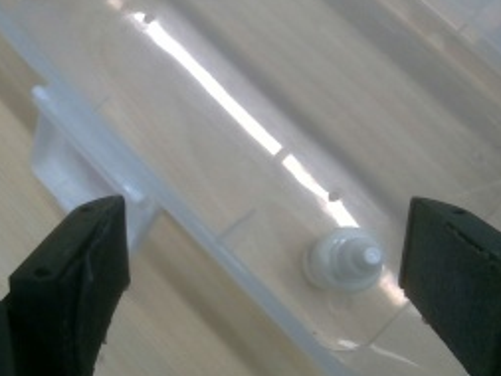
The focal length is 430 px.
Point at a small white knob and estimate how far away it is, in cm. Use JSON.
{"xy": [341, 260], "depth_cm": 24.8}
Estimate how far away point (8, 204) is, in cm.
25.9
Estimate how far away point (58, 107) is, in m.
0.164
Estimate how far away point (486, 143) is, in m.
0.258
